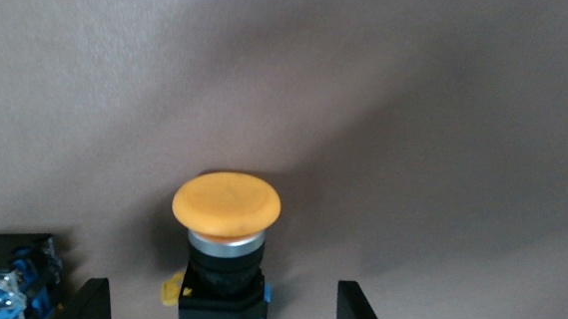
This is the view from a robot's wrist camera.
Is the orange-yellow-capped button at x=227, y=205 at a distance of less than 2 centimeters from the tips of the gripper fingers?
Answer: no
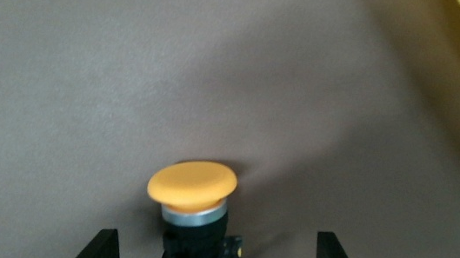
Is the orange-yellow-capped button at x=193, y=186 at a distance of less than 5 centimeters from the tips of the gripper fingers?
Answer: yes
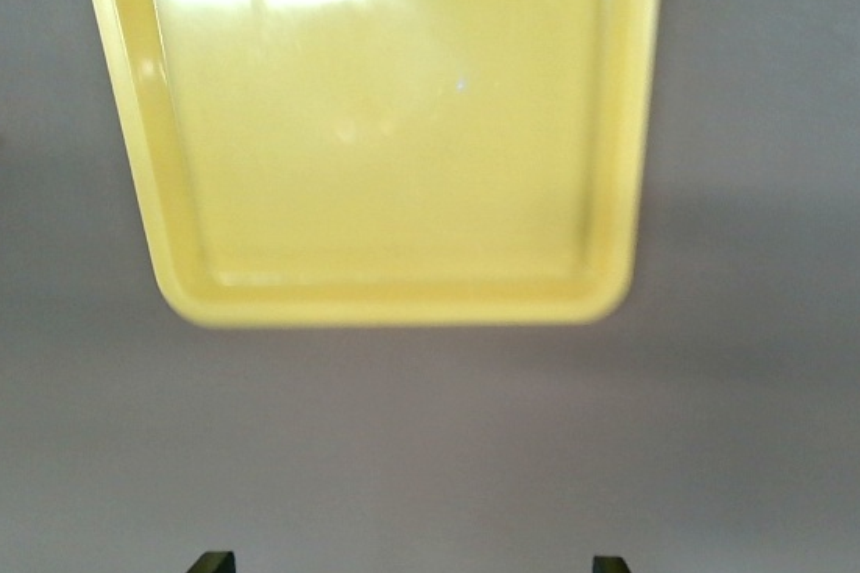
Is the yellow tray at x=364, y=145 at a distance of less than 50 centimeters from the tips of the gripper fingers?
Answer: yes
